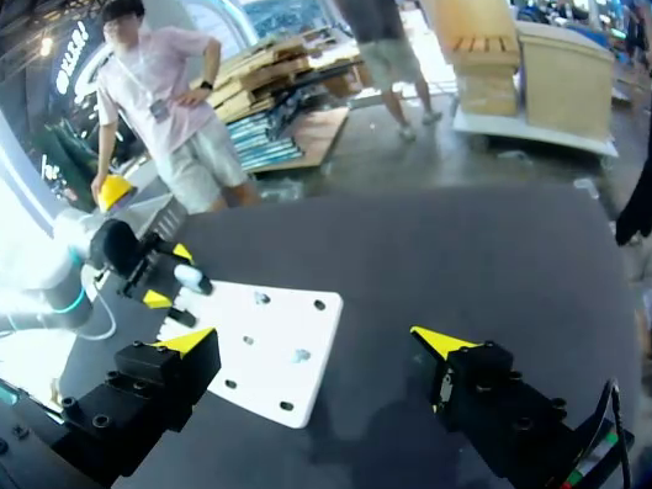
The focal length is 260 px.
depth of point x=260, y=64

57.0 in

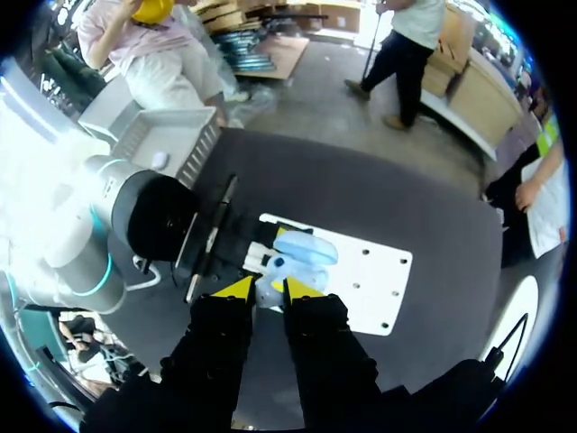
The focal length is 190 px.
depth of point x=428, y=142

43.1 in

